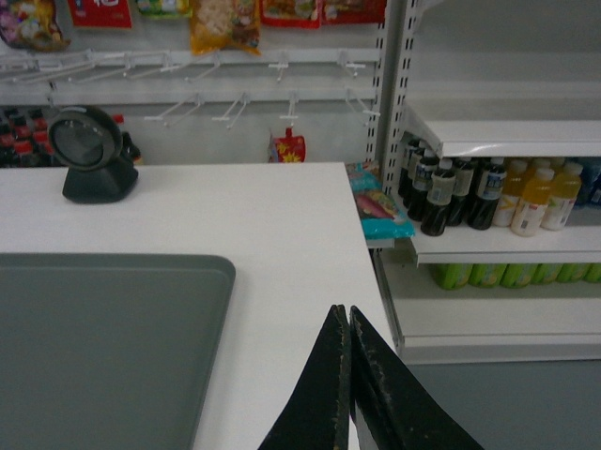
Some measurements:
(1) Work out how far point (439, 267) is from the tray at (104, 348).
(A) 24.4 in (B) 8.8 in (C) 40.5 in (D) 14.7 in
Solution: C
(2) Range to point (256, 410)?
(A) 3.3 in (B) 7.6 in (C) 5.0 in (D) 11.4 in
Solution: D
(3) please estimate depth for point (351, 155)
(A) 16.6 in (B) 10.1 in (C) 27.2 in (D) 44.5 in
Solution: D
(4) What distance separates point (113, 320) from point (351, 155)?
(A) 68.5 in (B) 35.2 in
Solution: B
(5) For point (330, 290) and the tray at (104, 348), whose distance to the camera is larger?
(A) point (330, 290) (B) the tray at (104, 348)
Solution: A
(6) Identify the one closer to the camera: point (480, 207) or point (439, 267).
(A) point (439, 267) (B) point (480, 207)
Solution: B
(7) Work out whether point (204, 122) or point (113, 320) is the more distant one.
(A) point (113, 320) (B) point (204, 122)
Solution: B
(8) Estimate the true distance between point (480, 207) and point (330, 290).
(A) 54.6 in (B) 28.8 in
Solution: B
